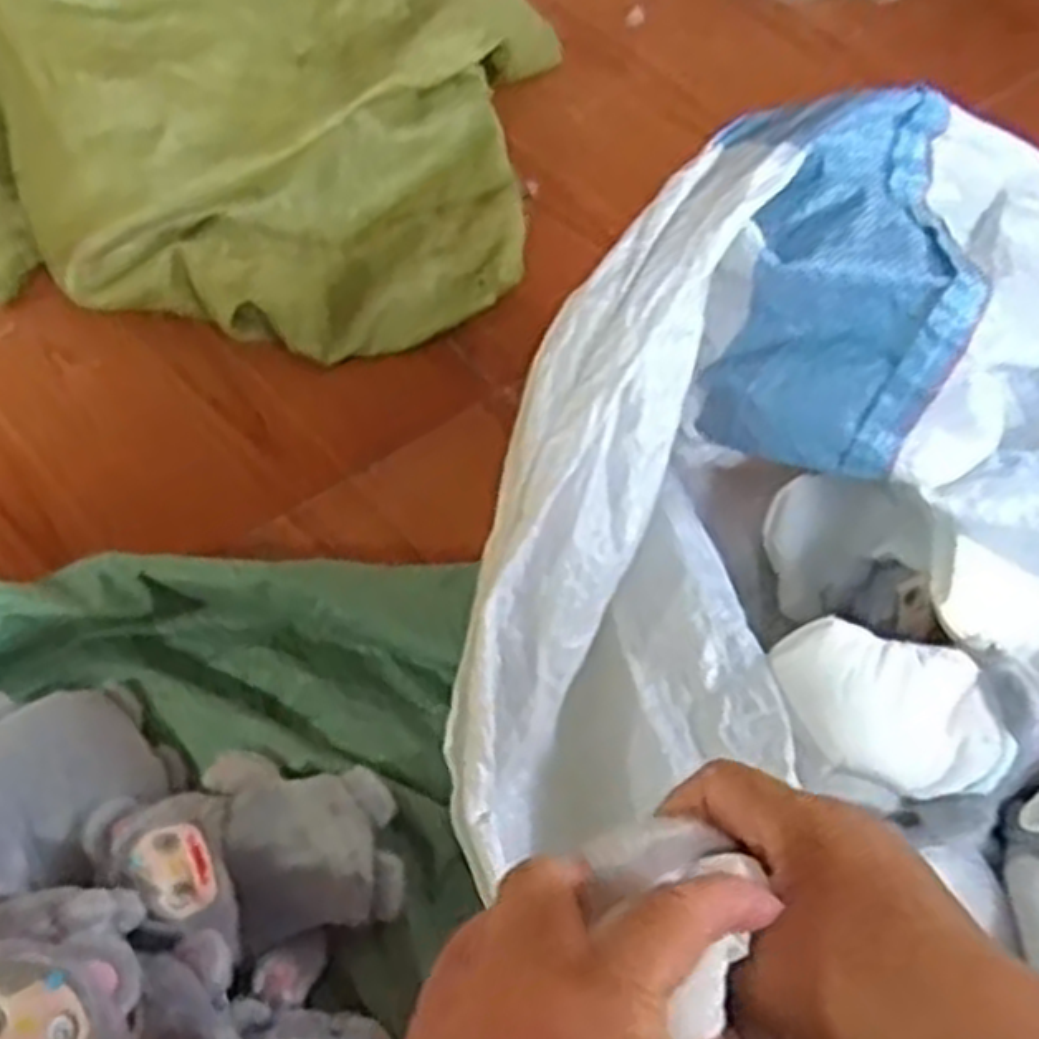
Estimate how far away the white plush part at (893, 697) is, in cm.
71.7
